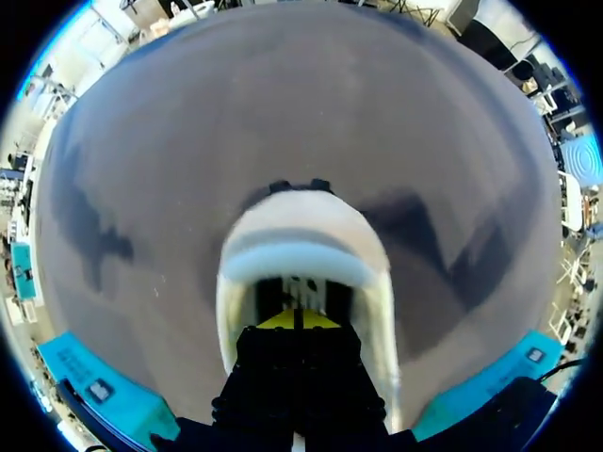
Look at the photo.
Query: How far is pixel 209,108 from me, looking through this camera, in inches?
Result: 6.3 in
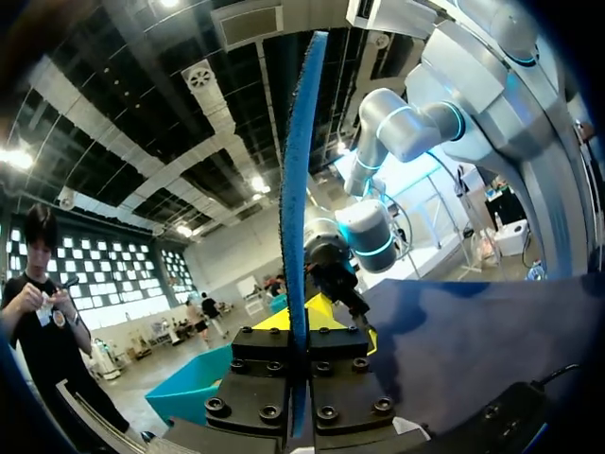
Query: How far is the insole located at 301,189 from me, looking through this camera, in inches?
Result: 2.4 in
